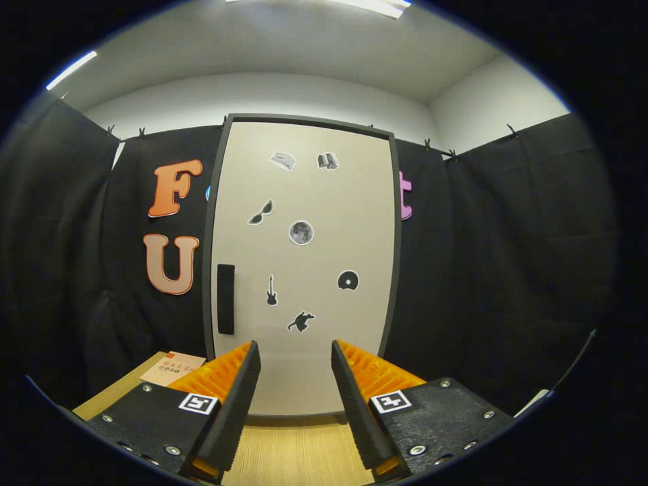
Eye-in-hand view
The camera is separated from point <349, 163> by 0.360 m.
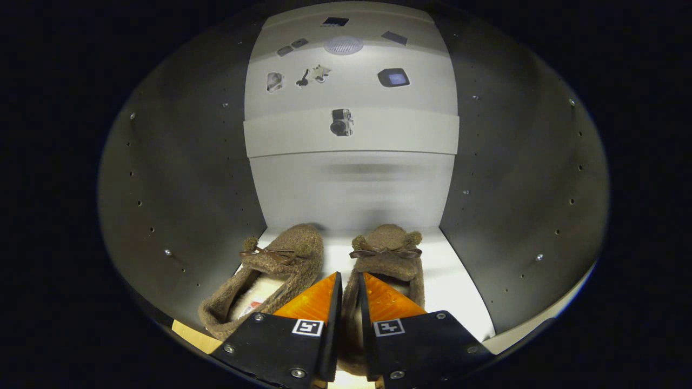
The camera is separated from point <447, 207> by 0.281 m.
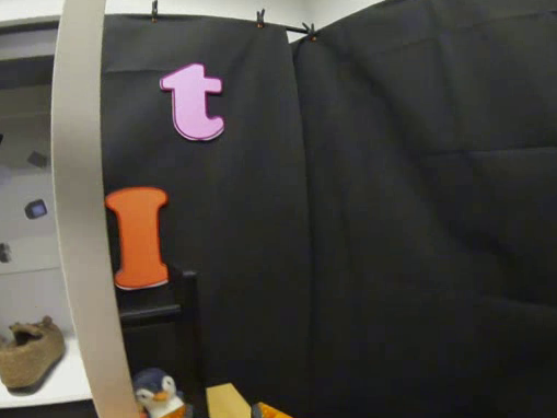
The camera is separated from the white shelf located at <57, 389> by 0.370 m.
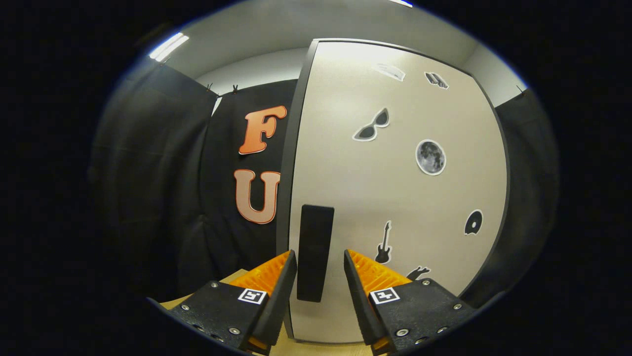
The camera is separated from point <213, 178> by 0.745 m.
